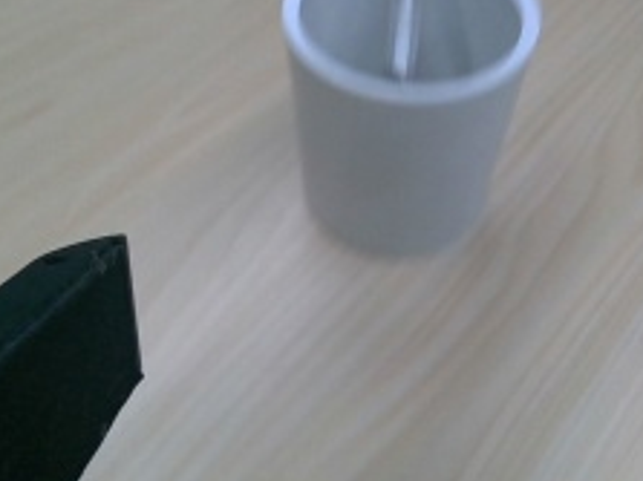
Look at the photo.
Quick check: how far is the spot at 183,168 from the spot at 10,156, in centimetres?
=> 8.4 cm
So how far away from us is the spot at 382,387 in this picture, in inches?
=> 9.3 in
